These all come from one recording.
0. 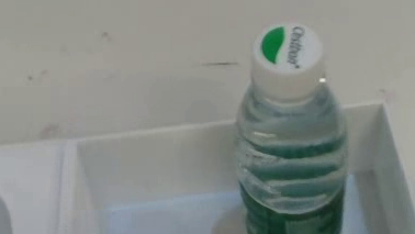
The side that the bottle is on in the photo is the right.
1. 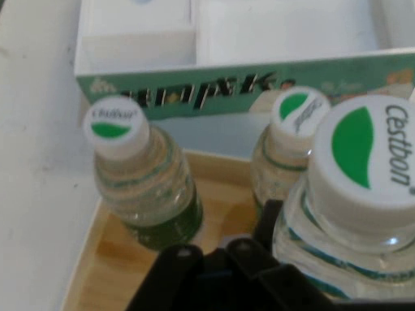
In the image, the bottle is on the left.
